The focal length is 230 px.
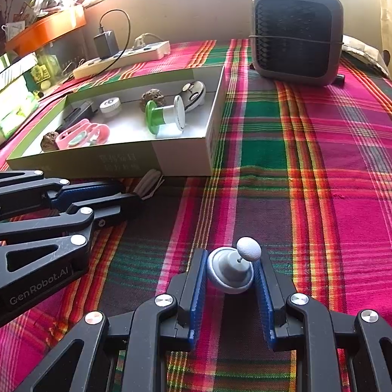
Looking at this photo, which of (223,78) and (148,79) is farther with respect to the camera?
(148,79)

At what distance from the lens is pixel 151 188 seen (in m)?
0.175

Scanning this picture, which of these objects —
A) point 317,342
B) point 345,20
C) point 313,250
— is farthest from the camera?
point 345,20

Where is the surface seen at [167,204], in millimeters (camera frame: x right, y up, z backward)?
(-20, -6, -164)

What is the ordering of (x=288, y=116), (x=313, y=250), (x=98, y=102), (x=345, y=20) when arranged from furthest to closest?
(x=345, y=20), (x=98, y=102), (x=288, y=116), (x=313, y=250)

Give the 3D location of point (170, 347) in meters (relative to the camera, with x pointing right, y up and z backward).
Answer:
(-0.010, -0.051, -0.067)

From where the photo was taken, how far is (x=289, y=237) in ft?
0.424

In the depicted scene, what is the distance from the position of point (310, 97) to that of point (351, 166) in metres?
0.120

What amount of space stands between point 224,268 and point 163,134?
0.153 meters

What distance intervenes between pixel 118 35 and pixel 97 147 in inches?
24.64

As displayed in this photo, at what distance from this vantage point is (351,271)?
0.106 metres

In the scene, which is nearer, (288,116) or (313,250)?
(313,250)

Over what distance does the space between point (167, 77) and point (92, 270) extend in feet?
0.733

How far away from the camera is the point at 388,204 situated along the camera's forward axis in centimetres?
12.5

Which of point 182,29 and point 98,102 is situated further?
point 182,29

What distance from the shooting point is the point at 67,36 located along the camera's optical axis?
0.497m

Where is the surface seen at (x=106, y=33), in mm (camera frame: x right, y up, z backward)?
(-222, 370, -416)

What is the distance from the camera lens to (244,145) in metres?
0.189

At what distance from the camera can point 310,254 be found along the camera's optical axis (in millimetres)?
119

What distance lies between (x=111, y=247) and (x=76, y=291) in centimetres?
4.0

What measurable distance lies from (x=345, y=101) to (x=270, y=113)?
103mm

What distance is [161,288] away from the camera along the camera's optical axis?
0.124 metres

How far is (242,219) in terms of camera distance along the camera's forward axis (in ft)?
0.473
